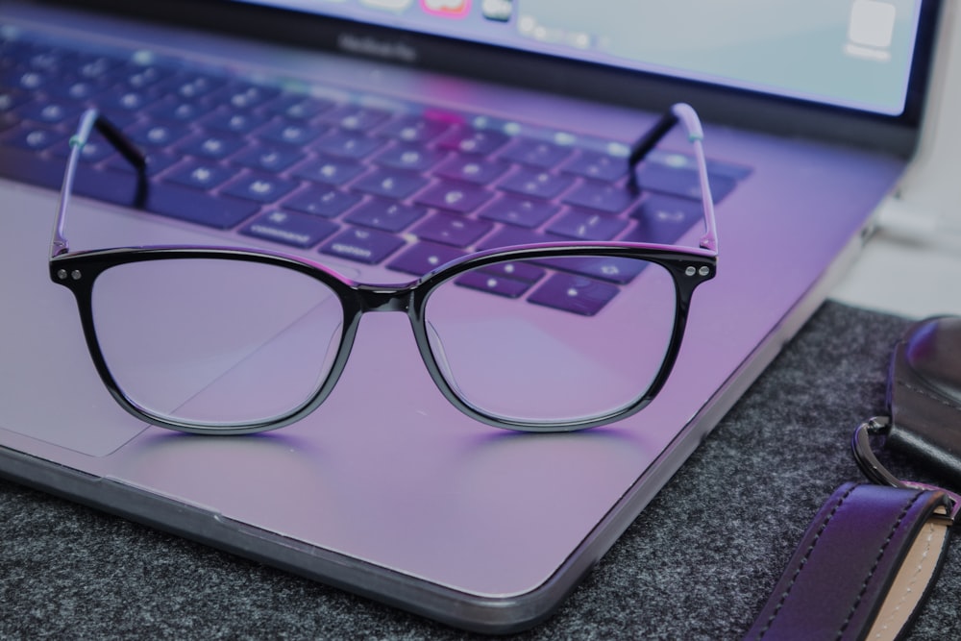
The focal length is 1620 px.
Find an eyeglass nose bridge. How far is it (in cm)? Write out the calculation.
Position in the image: (386, 298)
Edges: (359, 298), (413, 298)
Size in the image = 413 − 359 = 54 px
Real size ≈ 1.1 cm
Distance = focal length × real size / size in the image = 1620 × 1.1 / 54 = 33.0 cm
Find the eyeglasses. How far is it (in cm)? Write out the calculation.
Position in the image: (313, 316)
Edges: (83, 321), (683, 321)
Size in the image = 683 − 83 = 600 px
Real size ≈ 13.0 cm
Distance = focal length × real size / size in the image = 1620 × 13.0 / 600 = 35.1 cm
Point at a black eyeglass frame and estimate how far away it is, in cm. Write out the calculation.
Position in the image: (376, 297)
Edges: (54, 278), (693, 292)
Size in the image = √((693 − 54)² + (292 − 278)²) = 639 px
Real size ≈ 13.1 cm
Distance = focal length × real size / size in the image = 1620 × 13.1 / 639 = 33.2 cm
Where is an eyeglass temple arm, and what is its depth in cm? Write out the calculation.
Position in the image: (73, 160)
Edges: (50, 257), (111, 122)
Size in the image = √((111 − 50)² + (257 − 122)²) = 148 px
Real size ≈ 3.8 cm
Distance = focal length × real size / size in the image = 1620 × 3.8 / 148 = 41.6 cm
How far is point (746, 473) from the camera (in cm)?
33.5
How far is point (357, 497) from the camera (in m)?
0.31
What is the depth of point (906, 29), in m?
0.41
